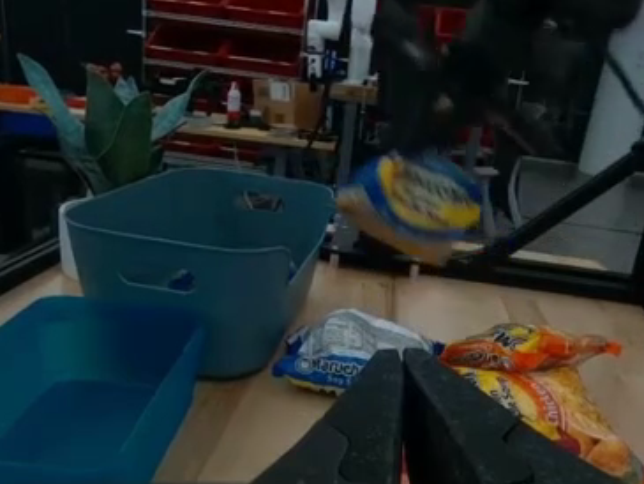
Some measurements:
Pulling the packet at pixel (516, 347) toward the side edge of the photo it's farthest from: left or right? left
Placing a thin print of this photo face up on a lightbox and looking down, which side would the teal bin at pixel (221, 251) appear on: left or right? left
